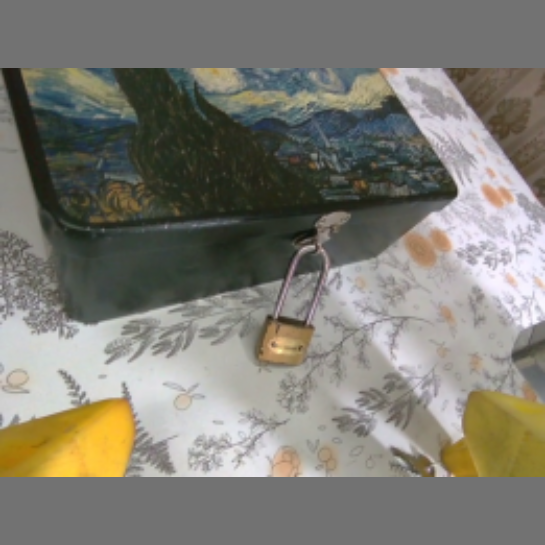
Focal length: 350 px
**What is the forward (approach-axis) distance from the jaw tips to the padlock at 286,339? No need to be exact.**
Approx. 10 centimetres.

